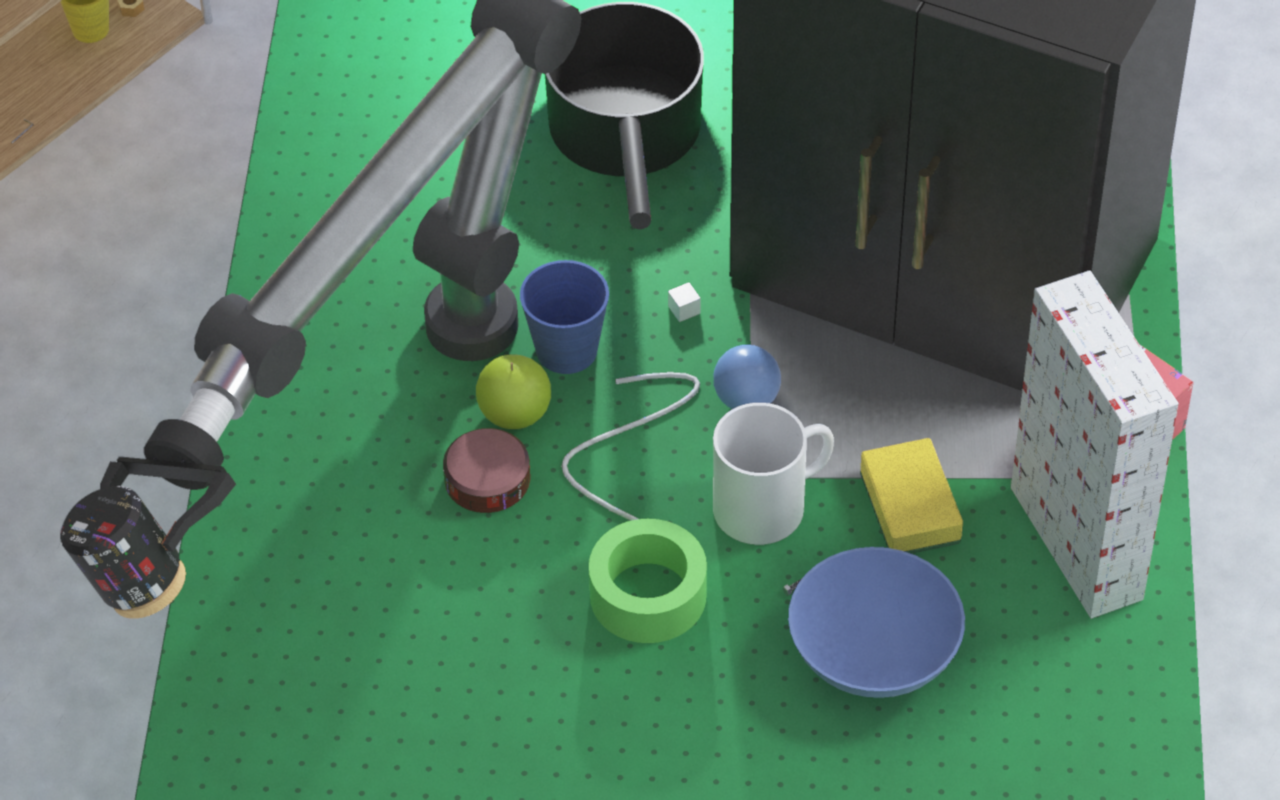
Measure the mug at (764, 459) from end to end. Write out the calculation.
Real span ≈ 13.5 cm
Endpoints: (732, 537), (786, 410)
Span in the image = √((786 - 732)² + (537 - 410)²) = 138 px
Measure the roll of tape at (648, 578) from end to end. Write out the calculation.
Real span ≈ 12.1 cm
Endpoints: (648, 519), (648, 642)
Span in the image = 642 - 519 = 123 px
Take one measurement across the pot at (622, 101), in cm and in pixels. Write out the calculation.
Real span ≈ 19.5 cm
Endpoints: (586, 168), (671, 13)
Span in the image = √((671 - 586)² + (168 - 13)²) = 177 px
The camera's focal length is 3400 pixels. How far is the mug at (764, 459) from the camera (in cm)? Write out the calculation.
Depth = focal length × real span / span in the image = 3400 × 13.5 / 138 = 332.6 cm
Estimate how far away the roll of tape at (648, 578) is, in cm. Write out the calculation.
Depth = focal length × real span / span in the image = 3400 × 12.1 / 123 = 334.5 cm
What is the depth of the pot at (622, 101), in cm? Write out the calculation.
Depth = focal length × real span / span in the image = 3400 × 19.5 / 177 = 374.6 cm
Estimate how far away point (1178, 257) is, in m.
4.397
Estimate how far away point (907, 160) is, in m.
3.252
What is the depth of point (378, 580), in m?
3.286
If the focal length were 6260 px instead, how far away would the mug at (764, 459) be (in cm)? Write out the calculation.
Depth = focal length × real span / span in the image = 6260 × 13.5 / 138 = 612.4 cm
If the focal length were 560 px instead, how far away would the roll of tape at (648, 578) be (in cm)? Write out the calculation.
Depth = focal length × real span / span in the image = 560 × 12.1 / 123 = 55.1 cm
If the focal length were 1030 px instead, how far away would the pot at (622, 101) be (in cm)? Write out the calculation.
Depth = focal length × real span / span in the image = 1030 × 19.5 / 177 = 113.5 cm
